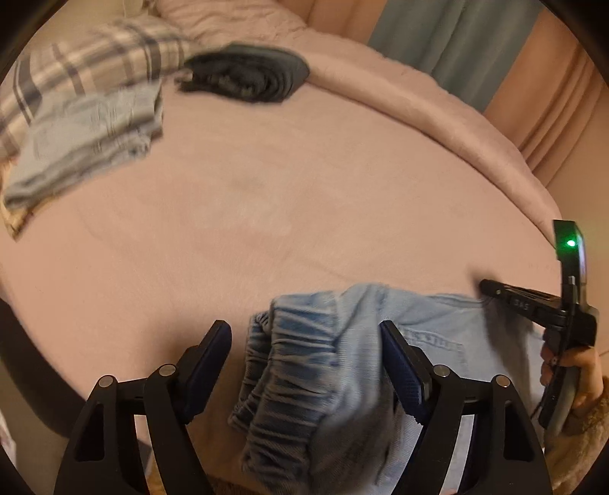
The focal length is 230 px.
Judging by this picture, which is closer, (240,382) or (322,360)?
(322,360)

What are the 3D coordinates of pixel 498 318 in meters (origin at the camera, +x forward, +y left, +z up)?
(0.204, -0.234, -0.072)

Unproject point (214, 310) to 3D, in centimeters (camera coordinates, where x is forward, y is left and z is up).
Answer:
(15.1, 6.1, -3.5)

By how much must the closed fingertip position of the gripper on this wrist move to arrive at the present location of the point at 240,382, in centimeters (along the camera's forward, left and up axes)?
(0.1, 4.0, -4.4)

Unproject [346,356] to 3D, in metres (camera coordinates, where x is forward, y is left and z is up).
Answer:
(0.103, -0.020, -0.046)

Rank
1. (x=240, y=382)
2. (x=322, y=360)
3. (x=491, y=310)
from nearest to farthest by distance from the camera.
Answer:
1. (x=322, y=360)
2. (x=240, y=382)
3. (x=491, y=310)

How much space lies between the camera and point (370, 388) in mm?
97

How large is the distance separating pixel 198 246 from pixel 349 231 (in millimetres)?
137

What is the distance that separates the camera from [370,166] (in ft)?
0.992

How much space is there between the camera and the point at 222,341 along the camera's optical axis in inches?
3.85

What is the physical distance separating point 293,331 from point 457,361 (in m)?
0.153

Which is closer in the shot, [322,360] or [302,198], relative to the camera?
[322,360]

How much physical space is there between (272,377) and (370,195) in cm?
23.0

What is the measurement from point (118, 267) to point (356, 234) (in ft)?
0.704

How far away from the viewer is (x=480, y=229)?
0.314 m

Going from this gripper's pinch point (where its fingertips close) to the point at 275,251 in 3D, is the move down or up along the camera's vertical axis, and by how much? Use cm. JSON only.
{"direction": "up", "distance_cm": 4.1}

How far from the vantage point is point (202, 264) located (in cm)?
16.6

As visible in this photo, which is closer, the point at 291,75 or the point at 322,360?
the point at 322,360

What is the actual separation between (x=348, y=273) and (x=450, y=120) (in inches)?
21.99

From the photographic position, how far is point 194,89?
33.0 centimetres

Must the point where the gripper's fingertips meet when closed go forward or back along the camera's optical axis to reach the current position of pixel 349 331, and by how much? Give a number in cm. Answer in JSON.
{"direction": "back", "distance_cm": 2.0}

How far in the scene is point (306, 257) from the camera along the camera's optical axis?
0.632 ft

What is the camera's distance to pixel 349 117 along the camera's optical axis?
392 millimetres

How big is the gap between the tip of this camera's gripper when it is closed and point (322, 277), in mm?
61

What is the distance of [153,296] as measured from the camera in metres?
0.143

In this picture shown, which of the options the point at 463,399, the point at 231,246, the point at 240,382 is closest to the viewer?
the point at 463,399

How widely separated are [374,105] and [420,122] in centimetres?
12.2
